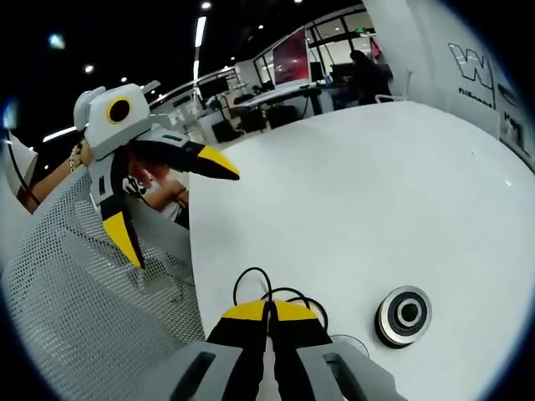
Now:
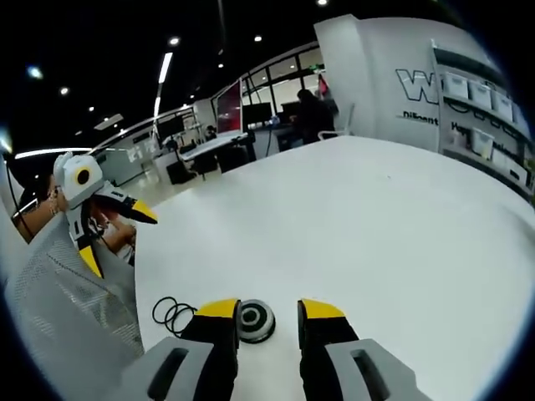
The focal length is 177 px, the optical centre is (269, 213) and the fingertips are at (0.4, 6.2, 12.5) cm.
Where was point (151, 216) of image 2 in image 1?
[228, 167]
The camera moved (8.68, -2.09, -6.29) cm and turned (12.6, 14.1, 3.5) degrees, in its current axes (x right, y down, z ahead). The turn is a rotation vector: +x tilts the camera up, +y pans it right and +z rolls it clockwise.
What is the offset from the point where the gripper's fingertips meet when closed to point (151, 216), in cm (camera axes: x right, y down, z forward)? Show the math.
Same point in image 1: (228, 167)
Lens distortion: too large to triangulate
Estimated depth: about 21.7 cm
Right of the camera: about -17.2 cm
Down from the camera: about 0.5 cm
From the fingertips = (right, down, depth) - fingertips = (-17.2, 0.5, 21.7) - (0.4, 6.2, 12.5) = (-17.6, -5.7, 9.2) cm
Between the fingers? no
